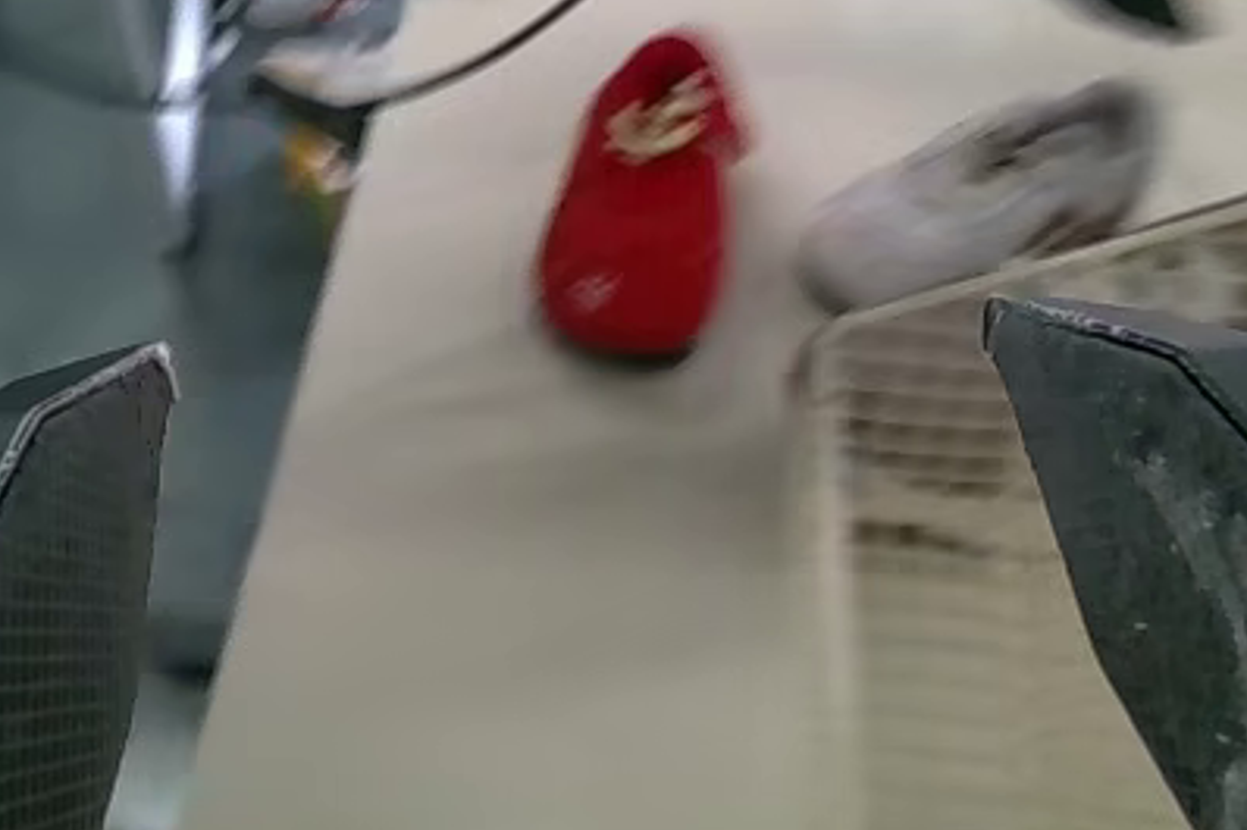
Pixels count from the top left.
Cutting a strip off one side of this photo to lose the red shoe at (634,252) but keep the white shoe at (1038,180), which side should I cut, left or right?
a. left b. right
Answer:
a.
Tapping the white shoe at (1038,180) on its left side as the camera sees it: will that move the white shoe at (1038,180) away from the red shoe at (634,252)?
a. yes b. no
Answer:
a.
